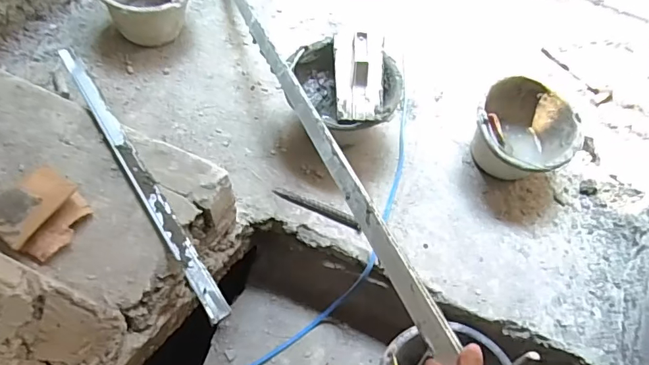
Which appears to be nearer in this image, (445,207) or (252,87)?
(445,207)

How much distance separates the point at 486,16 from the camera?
148.7 cm

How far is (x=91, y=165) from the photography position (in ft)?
2.538

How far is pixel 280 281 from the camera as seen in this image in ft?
3.864

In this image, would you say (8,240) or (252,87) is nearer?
(8,240)

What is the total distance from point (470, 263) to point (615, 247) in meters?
0.342

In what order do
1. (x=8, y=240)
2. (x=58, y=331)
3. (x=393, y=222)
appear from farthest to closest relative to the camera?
(x=393, y=222) > (x=8, y=240) > (x=58, y=331)

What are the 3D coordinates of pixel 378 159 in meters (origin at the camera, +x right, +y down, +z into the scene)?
(0.129, -0.056, 1.136)

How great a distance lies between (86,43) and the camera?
1.241 m

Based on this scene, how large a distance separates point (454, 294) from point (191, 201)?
1.912ft

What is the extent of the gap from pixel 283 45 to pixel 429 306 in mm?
962

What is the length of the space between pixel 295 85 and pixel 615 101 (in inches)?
36.19

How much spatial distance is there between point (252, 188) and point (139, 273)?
1.323 feet

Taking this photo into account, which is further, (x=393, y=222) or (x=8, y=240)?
(x=393, y=222)

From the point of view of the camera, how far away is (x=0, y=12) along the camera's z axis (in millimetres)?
1128

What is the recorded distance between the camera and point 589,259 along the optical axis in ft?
3.493

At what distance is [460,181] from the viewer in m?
1.128

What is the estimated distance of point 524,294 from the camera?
1.016 metres

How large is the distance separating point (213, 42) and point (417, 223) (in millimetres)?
736

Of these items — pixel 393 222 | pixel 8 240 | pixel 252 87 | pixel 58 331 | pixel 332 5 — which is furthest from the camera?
pixel 332 5

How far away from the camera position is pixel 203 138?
1120mm

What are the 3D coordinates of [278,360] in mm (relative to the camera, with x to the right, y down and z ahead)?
(-107, 414, 1103)

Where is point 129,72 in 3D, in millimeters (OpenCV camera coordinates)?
(-497, -281, 1205)
